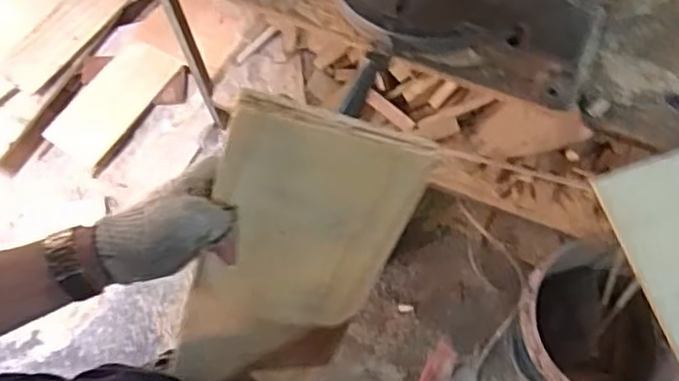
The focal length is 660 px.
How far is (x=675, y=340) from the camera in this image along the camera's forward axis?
0.656 m

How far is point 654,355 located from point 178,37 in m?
1.208

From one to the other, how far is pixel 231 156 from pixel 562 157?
0.944 m

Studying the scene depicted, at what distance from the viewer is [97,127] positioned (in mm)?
1585

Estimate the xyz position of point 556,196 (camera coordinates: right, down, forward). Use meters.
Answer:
(0.428, 0.013, 1.274)

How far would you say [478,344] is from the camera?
1.403m

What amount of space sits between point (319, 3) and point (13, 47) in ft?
3.389

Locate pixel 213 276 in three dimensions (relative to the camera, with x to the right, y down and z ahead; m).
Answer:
(-0.099, 0.067, 0.533)

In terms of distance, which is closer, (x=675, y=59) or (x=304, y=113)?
(x=304, y=113)

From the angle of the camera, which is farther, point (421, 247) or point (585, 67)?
point (421, 247)

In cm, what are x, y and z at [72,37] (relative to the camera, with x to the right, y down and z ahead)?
(-62.6, -36.1, 158.5)

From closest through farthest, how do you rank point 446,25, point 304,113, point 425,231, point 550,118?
1. point 304,113
2. point 446,25
3. point 550,118
4. point 425,231

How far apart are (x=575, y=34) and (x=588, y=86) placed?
0.270 feet

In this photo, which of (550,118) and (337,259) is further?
(550,118)

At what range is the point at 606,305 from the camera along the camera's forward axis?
121.3 cm

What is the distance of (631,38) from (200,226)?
1.989 feet

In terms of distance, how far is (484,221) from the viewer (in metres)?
1.412

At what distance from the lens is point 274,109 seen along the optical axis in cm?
42.3

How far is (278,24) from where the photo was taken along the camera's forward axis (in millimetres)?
1439

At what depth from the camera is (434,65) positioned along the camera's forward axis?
2.648 feet

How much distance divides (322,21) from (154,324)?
0.872 metres

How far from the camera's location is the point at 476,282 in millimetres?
1453

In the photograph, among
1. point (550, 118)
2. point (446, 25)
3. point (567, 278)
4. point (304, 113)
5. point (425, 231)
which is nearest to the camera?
point (304, 113)
